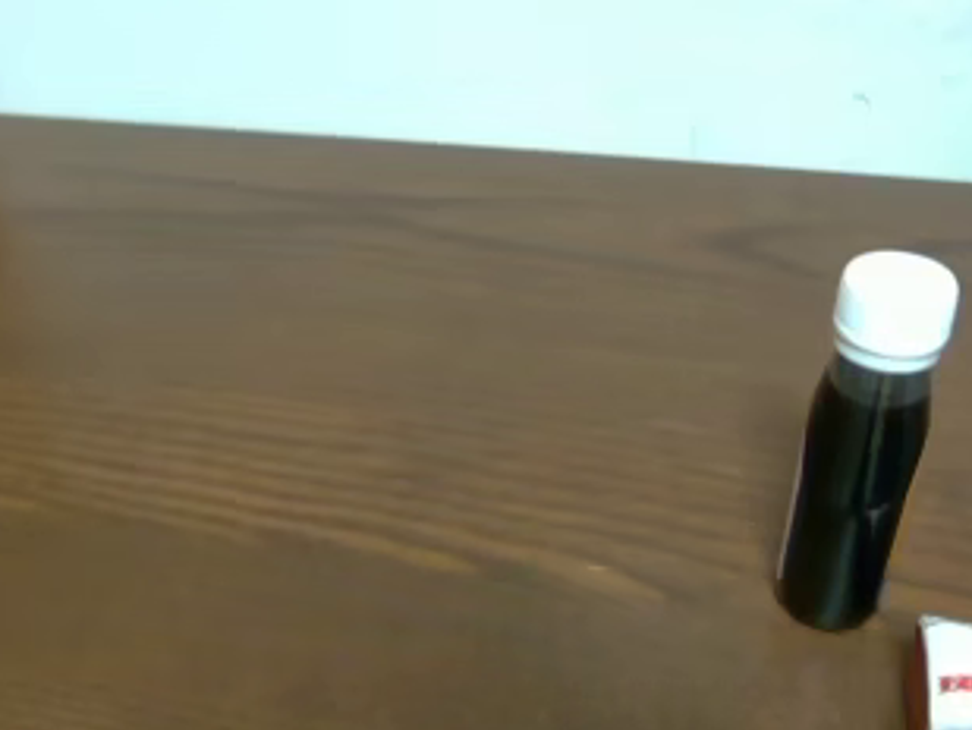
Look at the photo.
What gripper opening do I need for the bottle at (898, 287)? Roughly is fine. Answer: Roughly 3 centimeters.
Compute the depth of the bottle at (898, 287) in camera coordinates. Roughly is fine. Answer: Estimated at 25 centimeters.
